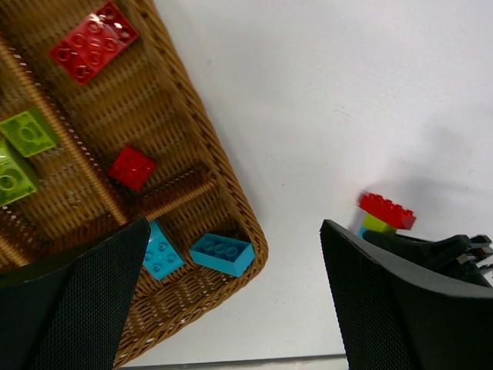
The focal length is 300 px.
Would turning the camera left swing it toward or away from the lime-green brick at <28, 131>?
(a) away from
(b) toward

b

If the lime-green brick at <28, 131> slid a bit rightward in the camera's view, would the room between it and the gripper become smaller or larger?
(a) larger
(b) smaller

b

